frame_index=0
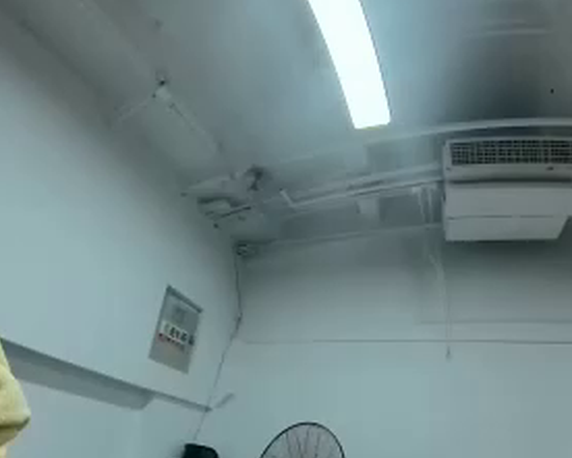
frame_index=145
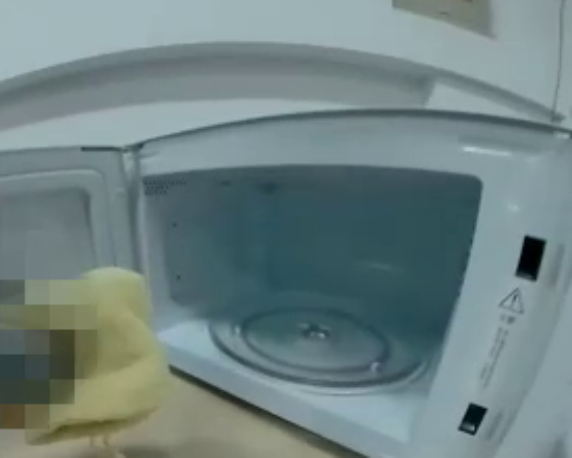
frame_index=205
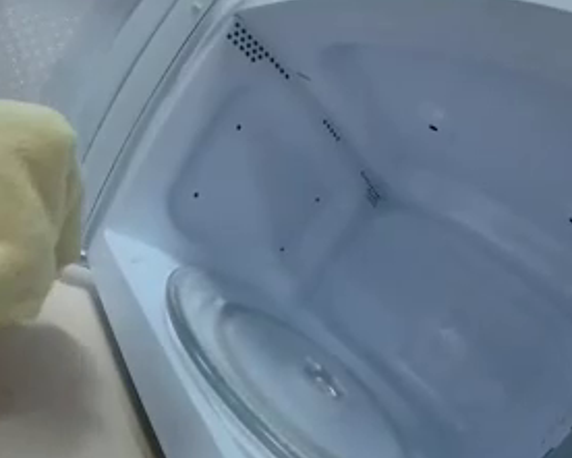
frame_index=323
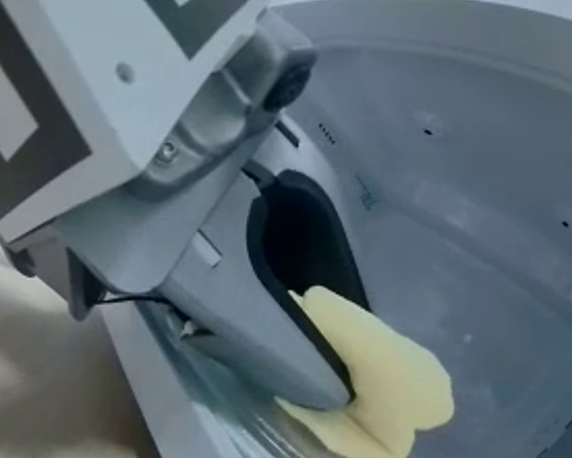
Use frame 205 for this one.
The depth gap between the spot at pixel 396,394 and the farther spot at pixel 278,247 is seven centimetres.
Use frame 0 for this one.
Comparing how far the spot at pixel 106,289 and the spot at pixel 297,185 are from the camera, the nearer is the spot at pixel 106,289.
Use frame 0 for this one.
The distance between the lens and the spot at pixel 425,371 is one hundred ninety-eight centimetres.
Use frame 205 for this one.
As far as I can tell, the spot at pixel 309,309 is thirty-seven centimetres from the camera.
